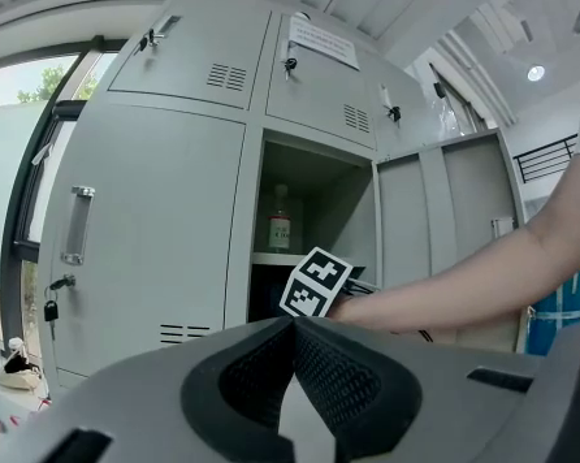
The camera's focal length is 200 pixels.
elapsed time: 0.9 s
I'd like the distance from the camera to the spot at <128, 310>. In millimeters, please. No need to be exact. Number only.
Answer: 206
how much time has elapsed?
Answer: 0.9 s
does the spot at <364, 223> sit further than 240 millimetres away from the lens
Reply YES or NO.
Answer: YES
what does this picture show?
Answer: someone's arm reaching into an open grey metal locker, seen from a camera mounted above a gripper.
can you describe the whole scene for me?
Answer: a wide-angle view looks up at a bank of grey metal lockers, with one door open and a bottle on the shelf inside. an arm reaches in from the right toward the lower part of the open locker, near some black and white square markers. dark gripper jaws fill the bottom of the view, and there are windows on the left.
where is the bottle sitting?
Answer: it's on the shelf inside the open locker.
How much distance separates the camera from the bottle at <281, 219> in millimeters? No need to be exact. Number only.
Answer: 508
